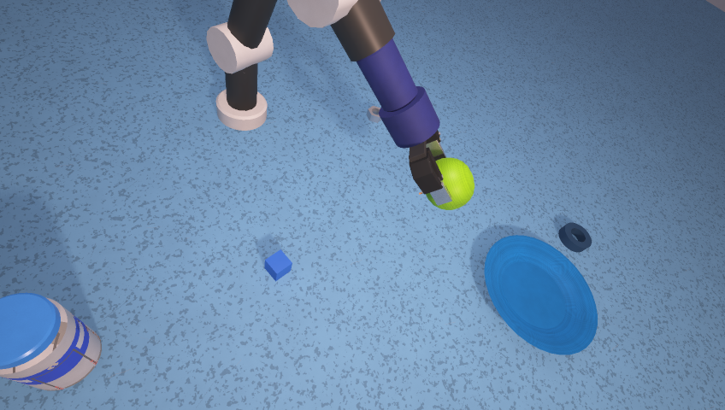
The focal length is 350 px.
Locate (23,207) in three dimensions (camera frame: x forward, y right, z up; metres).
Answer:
(0.488, -0.468, -0.003)

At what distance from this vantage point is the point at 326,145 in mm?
700

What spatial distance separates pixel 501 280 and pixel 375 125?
0.403m

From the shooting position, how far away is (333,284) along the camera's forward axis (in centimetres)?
54.0

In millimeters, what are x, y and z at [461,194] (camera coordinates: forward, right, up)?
(443, 124, 13)

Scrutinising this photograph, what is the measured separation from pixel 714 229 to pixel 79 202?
1.337 meters

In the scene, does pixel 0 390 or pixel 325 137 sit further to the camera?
pixel 325 137

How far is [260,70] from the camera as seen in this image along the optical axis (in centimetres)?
77.7

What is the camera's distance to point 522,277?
0.636 m

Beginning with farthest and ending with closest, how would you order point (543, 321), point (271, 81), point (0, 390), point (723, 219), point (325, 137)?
point (723, 219), point (271, 81), point (325, 137), point (543, 321), point (0, 390)

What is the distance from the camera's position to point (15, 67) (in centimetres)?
61.5

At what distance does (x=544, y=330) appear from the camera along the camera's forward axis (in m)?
0.582

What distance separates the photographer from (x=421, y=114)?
38.8 centimetres

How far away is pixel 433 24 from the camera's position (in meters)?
1.113

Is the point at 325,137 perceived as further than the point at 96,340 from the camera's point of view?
Yes

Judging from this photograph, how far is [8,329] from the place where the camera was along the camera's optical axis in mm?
306

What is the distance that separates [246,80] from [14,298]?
423mm

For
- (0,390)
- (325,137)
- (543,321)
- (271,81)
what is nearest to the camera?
(0,390)

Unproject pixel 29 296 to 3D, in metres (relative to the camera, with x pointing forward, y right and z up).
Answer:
(0.324, -0.305, -0.084)

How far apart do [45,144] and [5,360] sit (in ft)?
1.281

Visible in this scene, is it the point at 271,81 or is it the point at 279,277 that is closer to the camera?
the point at 279,277

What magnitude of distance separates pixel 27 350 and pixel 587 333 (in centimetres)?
72.2

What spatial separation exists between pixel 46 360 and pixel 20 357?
0.026 m
